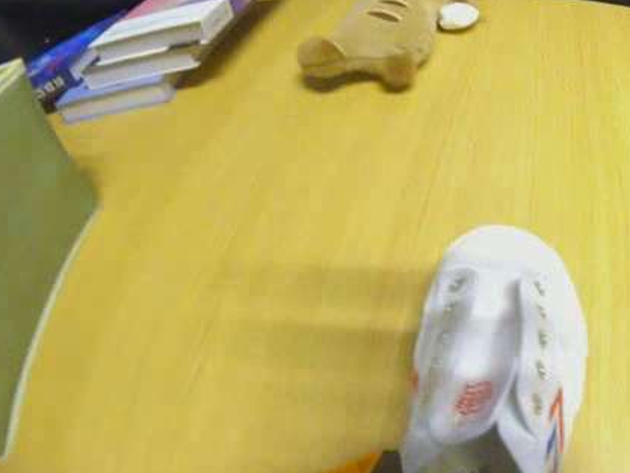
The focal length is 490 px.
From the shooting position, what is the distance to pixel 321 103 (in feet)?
1.518

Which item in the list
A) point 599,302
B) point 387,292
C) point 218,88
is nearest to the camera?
point 599,302

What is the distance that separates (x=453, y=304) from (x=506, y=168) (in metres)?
0.175

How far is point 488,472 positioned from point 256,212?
0.280m

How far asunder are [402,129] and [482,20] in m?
0.259

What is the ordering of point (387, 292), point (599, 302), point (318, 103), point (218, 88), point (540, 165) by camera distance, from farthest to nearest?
point (218, 88), point (318, 103), point (540, 165), point (387, 292), point (599, 302)

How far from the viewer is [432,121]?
404 mm

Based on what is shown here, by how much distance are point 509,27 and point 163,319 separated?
19.52 inches

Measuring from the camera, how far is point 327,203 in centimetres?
36.8

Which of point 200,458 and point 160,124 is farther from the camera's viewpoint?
point 160,124

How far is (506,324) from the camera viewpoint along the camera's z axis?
19.9 cm

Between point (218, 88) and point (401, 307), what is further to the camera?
point (218, 88)

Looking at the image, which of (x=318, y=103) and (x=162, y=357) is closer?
(x=162, y=357)

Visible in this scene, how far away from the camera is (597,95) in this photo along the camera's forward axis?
38.7cm

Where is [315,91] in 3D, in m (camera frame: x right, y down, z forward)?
(-0.009, -0.162, 0.481)

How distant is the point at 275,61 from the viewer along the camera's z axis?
54.7cm

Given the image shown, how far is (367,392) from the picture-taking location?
262mm

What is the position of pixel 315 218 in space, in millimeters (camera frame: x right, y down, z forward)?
(0, -15, 361)

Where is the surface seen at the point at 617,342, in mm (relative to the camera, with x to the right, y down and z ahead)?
(166, 69, 234)

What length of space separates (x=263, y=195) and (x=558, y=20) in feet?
1.405

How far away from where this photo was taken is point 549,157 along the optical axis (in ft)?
1.130

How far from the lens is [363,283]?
0.312 metres

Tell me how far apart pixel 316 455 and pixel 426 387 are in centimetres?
9.6
